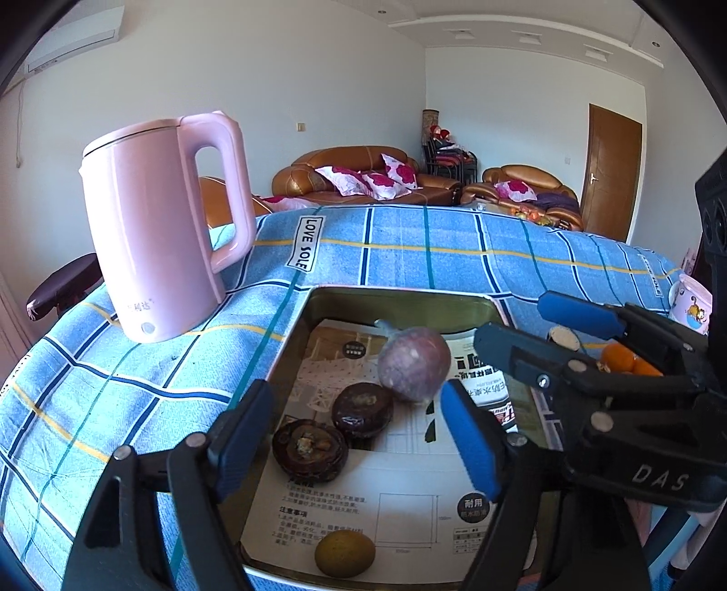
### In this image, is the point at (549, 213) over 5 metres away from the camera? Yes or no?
No

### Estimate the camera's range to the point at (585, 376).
6.3 centimetres

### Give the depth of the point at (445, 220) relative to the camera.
35.9 centimetres

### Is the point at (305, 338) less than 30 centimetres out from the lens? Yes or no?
Yes

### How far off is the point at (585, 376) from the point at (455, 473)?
10.4 centimetres

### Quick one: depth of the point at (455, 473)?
13.5 centimetres

